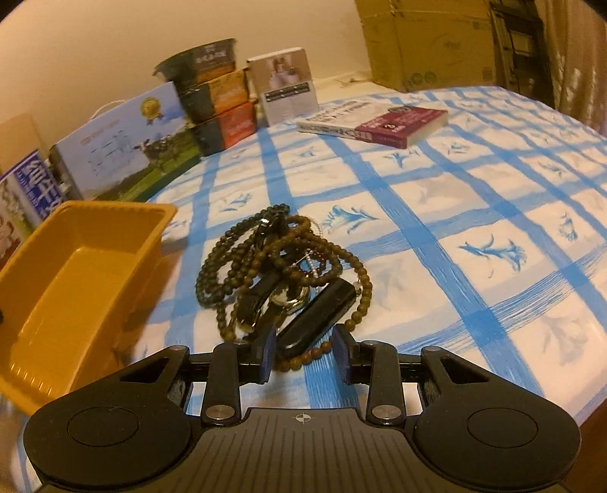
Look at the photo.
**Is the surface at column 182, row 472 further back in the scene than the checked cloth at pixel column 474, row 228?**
no

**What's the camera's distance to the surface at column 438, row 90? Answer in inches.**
26.3 in

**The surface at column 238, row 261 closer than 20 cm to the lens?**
no

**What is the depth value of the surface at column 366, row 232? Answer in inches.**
10.6 in

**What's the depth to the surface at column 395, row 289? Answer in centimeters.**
21.2 cm

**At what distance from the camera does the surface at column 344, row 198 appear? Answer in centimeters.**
32.2 cm

